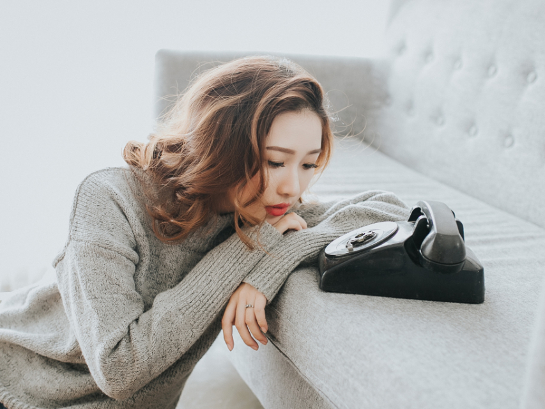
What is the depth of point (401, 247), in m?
0.694
